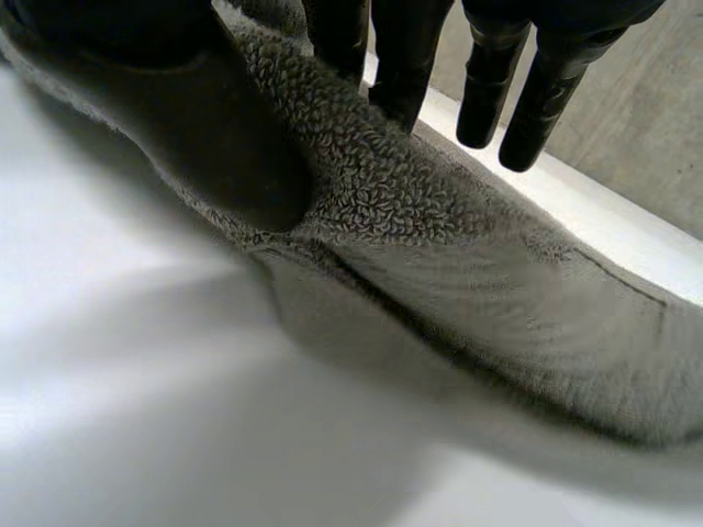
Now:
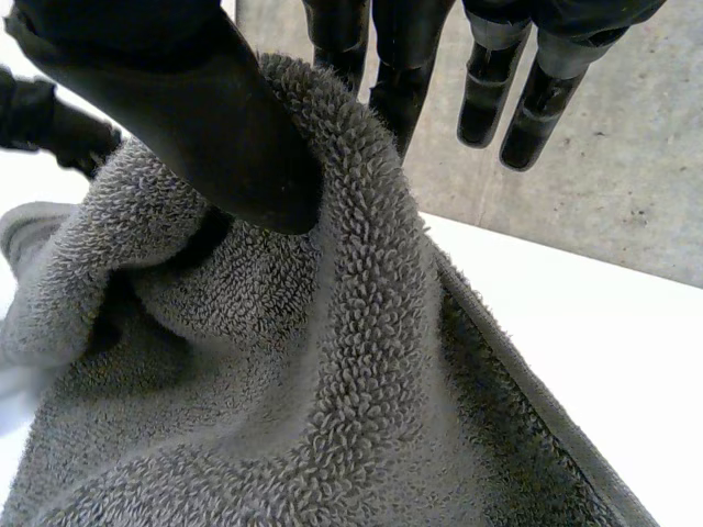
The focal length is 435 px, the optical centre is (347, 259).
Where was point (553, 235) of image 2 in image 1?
[661, 201]
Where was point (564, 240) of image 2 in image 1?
[672, 211]
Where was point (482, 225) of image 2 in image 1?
[580, 168]
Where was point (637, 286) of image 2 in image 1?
out of view
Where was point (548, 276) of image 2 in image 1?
[645, 238]
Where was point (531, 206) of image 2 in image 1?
[649, 160]
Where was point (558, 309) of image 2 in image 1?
[652, 271]
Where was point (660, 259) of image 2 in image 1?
out of view
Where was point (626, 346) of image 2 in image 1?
out of view
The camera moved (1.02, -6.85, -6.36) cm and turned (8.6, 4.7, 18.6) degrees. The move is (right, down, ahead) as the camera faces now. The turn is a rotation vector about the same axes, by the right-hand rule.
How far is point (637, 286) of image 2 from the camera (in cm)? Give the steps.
In image 1: out of view, so can't triangulate
Estimated depth ~ 54.0 cm
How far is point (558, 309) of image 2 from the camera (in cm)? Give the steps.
In image 1: (652, 271)
Lens distortion: small
Corrected for the turn = (652, 271) rotated by (-8.6, -4.7, -18.6) degrees = (601, 246)
Disparity in y = 246 - 309 = -63 px
Pixels from centre = 246 - 259 = -13 px
Depth = (focal length * move down - pixels from centre * move ahead) / disparity = (435 * (-6.85) - (-13) * (-6.36)) / (-63) = (-2979.75 - 82.68) / (-63) = -3062.43 / (-63) = 48.6 cm
